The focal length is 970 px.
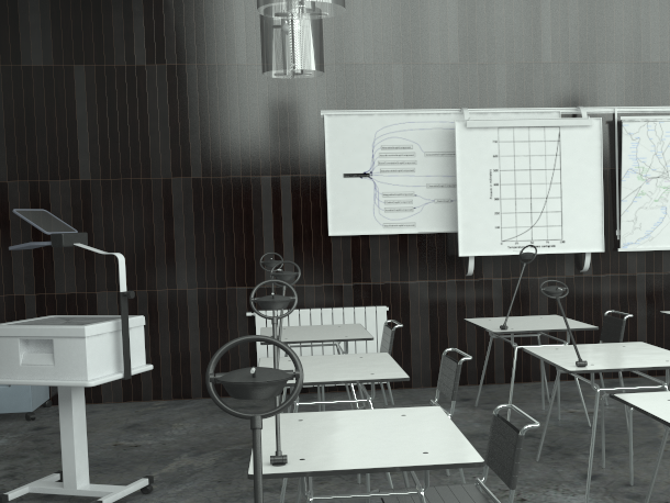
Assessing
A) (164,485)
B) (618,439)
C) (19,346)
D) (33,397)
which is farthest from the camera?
(33,397)

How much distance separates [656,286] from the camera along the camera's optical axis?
8.00 m

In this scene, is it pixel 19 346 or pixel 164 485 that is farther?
pixel 164 485

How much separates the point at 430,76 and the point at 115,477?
4.09 meters

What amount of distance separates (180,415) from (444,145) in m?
2.94

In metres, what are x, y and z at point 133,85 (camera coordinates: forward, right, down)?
(7.71, -1.56, -1.29)

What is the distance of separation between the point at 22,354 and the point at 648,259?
525cm

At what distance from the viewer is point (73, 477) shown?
491 centimetres

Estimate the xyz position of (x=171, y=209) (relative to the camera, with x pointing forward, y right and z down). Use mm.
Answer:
(7737, -1271, -329)

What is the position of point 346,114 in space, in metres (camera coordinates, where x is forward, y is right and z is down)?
(7.77, 0.09, -1.08)

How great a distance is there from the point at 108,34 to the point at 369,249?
8.60ft

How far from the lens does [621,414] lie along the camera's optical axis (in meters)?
6.57

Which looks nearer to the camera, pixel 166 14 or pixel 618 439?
pixel 618 439

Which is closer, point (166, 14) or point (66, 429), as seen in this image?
point (66, 429)

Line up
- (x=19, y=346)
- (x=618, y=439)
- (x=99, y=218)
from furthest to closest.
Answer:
(x=99, y=218)
(x=618, y=439)
(x=19, y=346)

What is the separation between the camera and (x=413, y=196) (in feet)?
25.6

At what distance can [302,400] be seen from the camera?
7588mm

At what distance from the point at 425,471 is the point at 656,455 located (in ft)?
9.57

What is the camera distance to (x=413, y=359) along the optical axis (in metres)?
7.90

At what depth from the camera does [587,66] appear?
26.0 ft

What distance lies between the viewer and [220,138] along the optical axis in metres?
7.75

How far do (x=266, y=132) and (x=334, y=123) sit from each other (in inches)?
21.3

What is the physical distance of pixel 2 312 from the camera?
768cm
